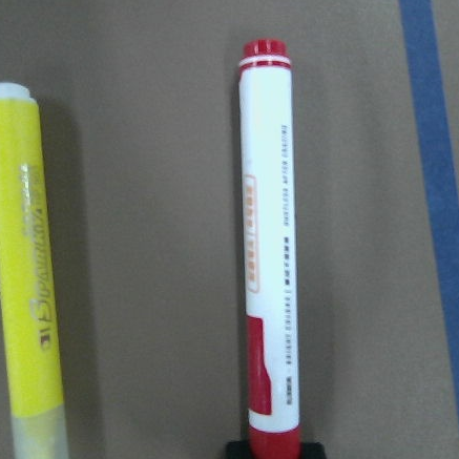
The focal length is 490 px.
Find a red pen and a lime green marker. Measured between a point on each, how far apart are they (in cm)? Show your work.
Red pen: pixel (271, 276), depth ≈ 13.9 cm
Lime green marker: pixel (9, 107), depth ≈ 14.1 cm
Gap in the image plane ≈ 9.0 cm
Depth gap = 14.1 − 13.9 = 0.2 cm
Straight-line distance = √(gap in the image plane² + depth gap²) = √(9.0² + 0.2²) = 9.0 cm
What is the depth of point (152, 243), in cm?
15.6
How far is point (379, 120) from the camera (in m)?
0.154
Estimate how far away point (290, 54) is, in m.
0.154
